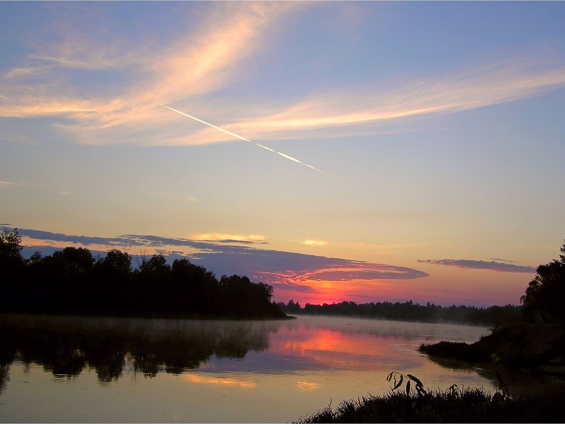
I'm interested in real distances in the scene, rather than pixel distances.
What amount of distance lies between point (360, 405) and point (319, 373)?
1164 cm

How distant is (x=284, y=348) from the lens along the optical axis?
40.5m

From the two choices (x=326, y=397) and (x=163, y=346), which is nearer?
(x=326, y=397)

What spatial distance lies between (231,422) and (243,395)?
12.5 ft

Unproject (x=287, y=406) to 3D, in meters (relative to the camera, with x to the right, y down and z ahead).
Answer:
(0.17, 6.44, 17.15)

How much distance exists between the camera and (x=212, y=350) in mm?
34628

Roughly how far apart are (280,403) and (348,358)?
17.9 meters

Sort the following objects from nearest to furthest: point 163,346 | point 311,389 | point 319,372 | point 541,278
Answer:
1. point 311,389
2. point 319,372
3. point 163,346
4. point 541,278

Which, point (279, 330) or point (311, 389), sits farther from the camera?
point (279, 330)

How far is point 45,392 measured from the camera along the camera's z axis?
56.9ft

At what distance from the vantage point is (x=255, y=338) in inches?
2018

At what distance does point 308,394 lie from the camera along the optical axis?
1940 centimetres

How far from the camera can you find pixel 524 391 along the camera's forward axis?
66.8 ft

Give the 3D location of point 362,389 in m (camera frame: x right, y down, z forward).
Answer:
(3.20, 7.15, 20.77)

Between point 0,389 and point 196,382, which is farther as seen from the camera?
point 196,382

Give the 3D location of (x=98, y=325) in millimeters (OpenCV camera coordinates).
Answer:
(-20407, 12608, 57467)

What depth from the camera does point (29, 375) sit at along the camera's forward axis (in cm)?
2025

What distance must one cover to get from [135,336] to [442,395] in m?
34.4

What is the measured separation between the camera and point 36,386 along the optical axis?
18190 millimetres

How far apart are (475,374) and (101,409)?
20909 millimetres

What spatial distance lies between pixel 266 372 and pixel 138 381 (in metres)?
6.68

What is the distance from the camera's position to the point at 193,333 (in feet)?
171

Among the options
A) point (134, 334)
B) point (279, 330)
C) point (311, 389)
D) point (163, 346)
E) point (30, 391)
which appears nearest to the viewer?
point (30, 391)
